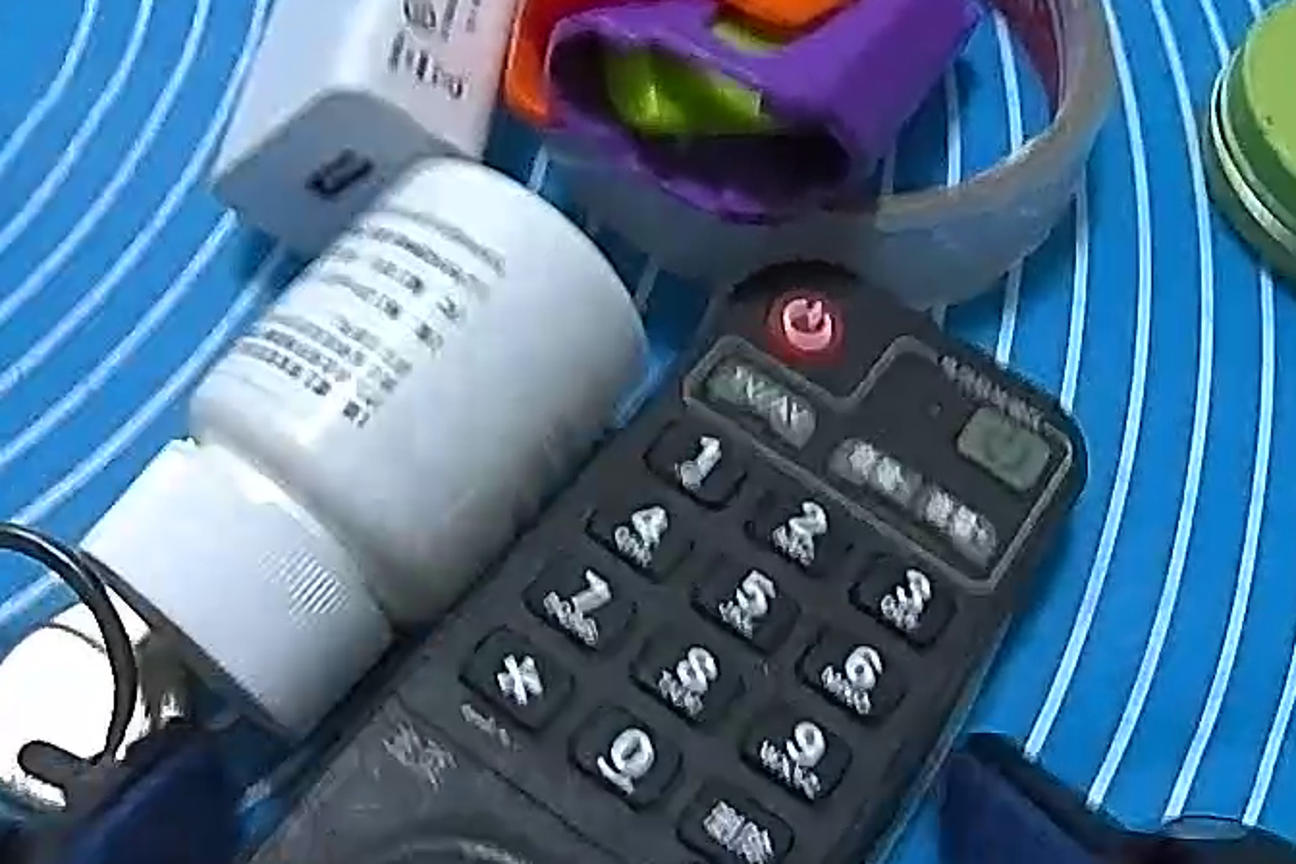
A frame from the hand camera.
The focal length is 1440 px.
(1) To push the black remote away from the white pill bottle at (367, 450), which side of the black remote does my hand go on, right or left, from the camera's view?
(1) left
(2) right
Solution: 1
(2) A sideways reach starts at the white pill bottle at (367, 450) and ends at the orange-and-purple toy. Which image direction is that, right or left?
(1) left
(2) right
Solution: 2
